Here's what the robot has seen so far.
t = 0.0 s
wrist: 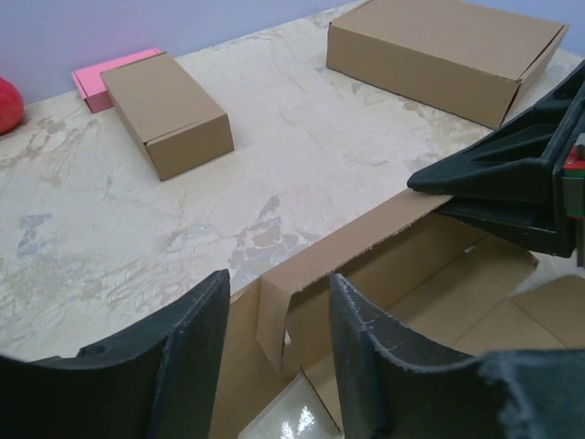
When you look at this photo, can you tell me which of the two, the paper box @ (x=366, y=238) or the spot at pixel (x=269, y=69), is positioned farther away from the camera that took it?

The spot at pixel (x=269, y=69) sits farther back.

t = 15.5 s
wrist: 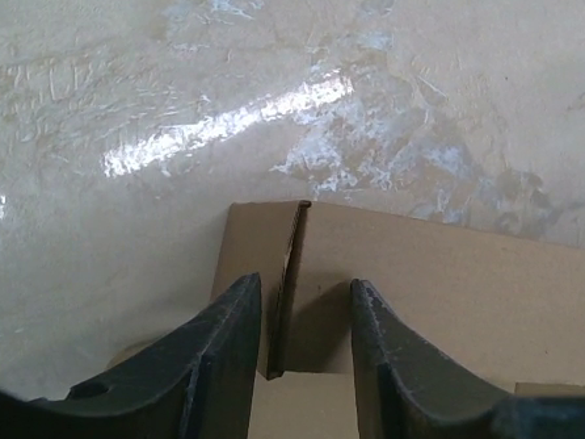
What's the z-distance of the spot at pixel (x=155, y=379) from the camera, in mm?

Its depth is about 79 millimetres.

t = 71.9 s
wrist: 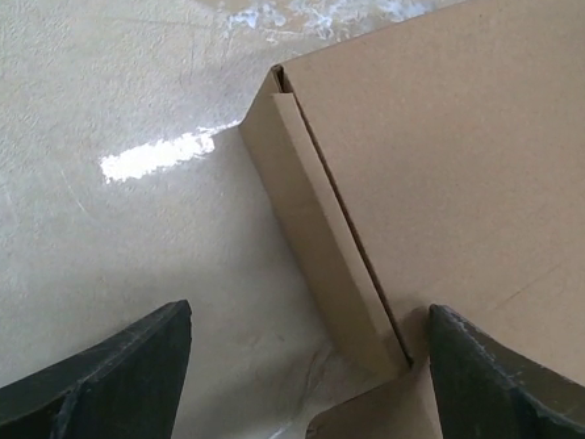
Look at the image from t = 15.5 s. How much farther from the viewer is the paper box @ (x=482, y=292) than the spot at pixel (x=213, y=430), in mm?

It's 77 millimetres farther away.

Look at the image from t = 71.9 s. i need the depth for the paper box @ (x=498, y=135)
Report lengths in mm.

Its depth is about 159 millimetres.

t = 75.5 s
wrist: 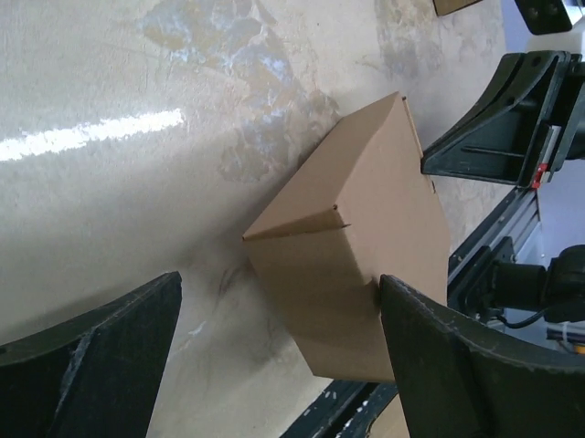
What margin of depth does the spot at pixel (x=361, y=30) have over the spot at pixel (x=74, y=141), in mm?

151 millimetres.

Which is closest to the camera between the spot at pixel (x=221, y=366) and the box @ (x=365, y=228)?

The box @ (x=365, y=228) is closer to the camera.

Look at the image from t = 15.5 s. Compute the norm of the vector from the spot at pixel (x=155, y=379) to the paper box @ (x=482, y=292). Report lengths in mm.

Estimated: 118 millimetres.

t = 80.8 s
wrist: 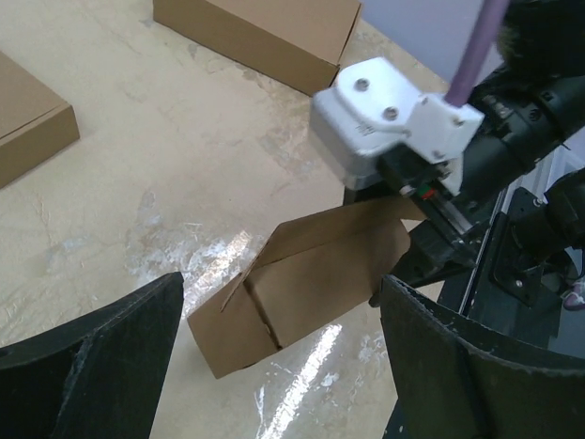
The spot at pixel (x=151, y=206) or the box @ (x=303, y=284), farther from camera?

My answer is the spot at pixel (x=151, y=206).

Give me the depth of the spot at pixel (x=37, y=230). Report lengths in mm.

336 millimetres.

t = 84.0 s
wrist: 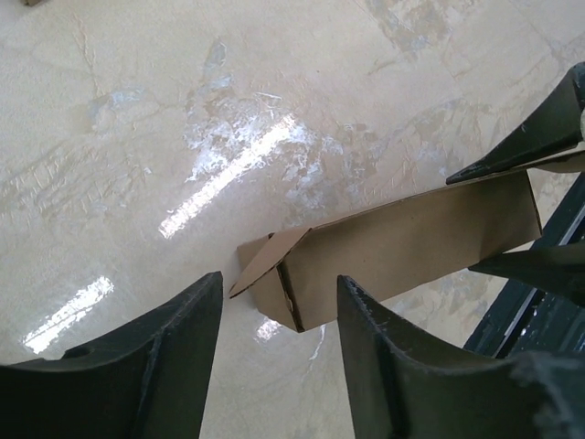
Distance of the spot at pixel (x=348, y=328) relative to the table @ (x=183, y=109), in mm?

I get 221 millimetres.

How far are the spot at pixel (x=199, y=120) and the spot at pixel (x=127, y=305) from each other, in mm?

145 millimetres or so.

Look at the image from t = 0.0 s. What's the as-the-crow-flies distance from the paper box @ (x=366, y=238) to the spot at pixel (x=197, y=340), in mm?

Best guess: 125 millimetres.

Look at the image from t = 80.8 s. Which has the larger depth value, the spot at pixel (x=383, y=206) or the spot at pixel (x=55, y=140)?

My answer is the spot at pixel (x=55, y=140).

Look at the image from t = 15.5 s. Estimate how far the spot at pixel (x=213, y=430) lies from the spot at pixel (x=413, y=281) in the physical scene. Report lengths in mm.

Estimated: 87 millimetres.

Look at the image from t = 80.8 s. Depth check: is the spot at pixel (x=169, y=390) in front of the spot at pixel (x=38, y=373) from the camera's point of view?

No

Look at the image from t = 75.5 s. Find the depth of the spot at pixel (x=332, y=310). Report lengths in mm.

I'd say 160 millimetres.

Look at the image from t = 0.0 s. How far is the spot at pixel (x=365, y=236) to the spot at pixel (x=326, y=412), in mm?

Around 128 millimetres, point to point.

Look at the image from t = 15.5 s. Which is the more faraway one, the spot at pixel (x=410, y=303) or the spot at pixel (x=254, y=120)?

The spot at pixel (x=254, y=120) is more distant.

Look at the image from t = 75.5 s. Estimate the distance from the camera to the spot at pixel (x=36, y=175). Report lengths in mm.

151 millimetres or so.

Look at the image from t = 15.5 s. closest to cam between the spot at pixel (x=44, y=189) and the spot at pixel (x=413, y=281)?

The nearer one is the spot at pixel (x=413, y=281).

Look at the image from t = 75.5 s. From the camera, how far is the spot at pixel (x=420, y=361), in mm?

It's roughly 99 millimetres from the lens.

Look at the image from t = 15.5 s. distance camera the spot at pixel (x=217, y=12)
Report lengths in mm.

The depth is 226 millimetres.

